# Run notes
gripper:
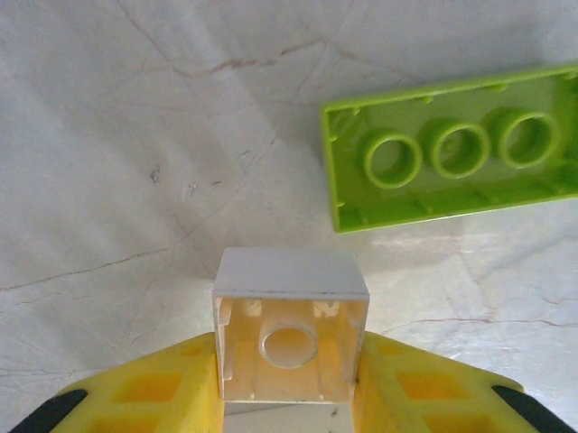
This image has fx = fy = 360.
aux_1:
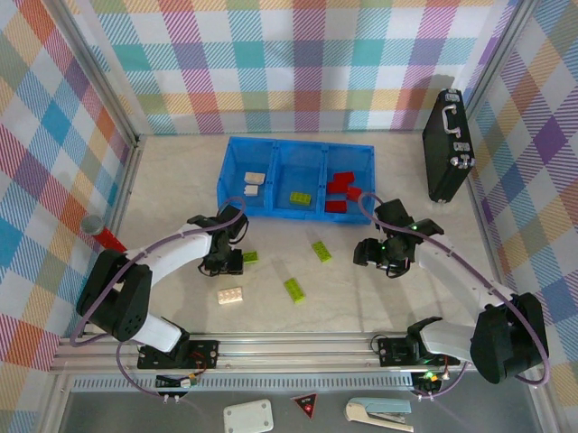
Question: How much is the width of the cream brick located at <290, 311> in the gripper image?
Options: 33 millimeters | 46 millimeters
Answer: 33 millimeters

